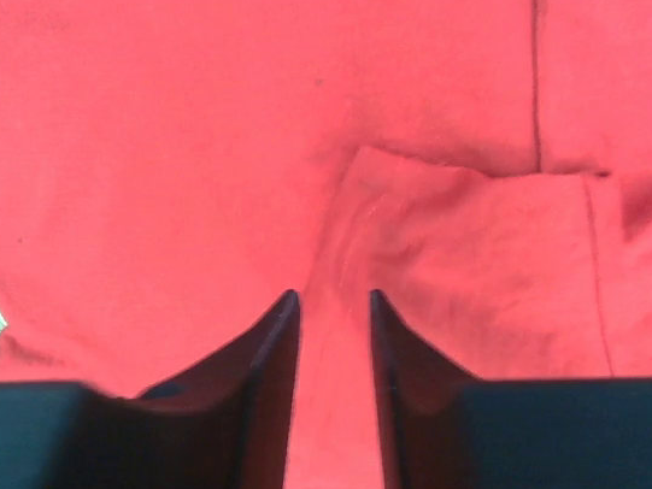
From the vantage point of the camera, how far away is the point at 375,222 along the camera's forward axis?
177 mm

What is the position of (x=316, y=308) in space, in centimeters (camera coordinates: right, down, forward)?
(-0.4, 2.6, 19.6)

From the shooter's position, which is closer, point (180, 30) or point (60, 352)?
point (180, 30)

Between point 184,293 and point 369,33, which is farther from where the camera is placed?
point 184,293

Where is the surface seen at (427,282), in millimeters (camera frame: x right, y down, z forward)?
(40, 15, 184)

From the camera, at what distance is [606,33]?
0.140 metres

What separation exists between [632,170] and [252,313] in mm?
153

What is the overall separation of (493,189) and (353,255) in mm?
57

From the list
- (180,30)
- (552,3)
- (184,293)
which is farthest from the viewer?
(184,293)

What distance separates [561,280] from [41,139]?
0.674 ft

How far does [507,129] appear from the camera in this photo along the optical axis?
156 mm

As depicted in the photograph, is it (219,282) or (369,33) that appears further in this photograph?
(219,282)

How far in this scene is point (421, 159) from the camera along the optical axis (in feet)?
0.540

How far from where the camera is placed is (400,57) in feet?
0.500

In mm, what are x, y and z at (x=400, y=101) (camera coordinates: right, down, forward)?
(25, -48, 158)

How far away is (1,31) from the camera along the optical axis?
16.9 centimetres

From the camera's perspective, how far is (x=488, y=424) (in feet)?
0.103

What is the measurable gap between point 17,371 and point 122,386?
0.050 metres

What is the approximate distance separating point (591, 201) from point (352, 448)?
0.500 feet

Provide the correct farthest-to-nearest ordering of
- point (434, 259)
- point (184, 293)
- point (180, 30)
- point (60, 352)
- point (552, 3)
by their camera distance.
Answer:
point (60, 352) > point (184, 293) > point (434, 259) > point (180, 30) > point (552, 3)

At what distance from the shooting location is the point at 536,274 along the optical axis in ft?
0.579

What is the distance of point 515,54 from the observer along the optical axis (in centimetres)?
14.6

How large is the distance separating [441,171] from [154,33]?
4.29 inches
